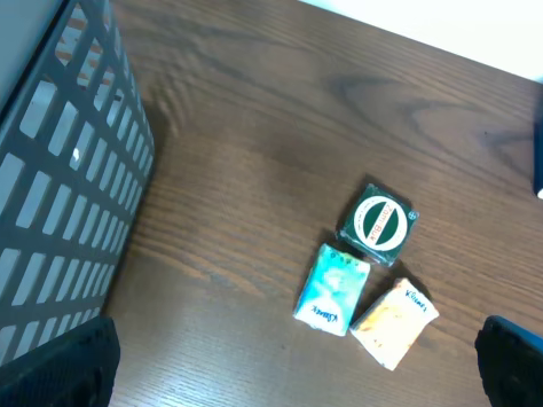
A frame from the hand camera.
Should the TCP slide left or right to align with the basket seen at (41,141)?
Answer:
left
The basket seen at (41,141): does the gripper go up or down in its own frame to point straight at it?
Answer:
up
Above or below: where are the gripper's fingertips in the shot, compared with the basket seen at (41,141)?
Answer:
below
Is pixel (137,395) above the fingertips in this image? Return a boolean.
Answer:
false
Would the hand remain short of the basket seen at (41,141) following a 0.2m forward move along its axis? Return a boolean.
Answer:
false
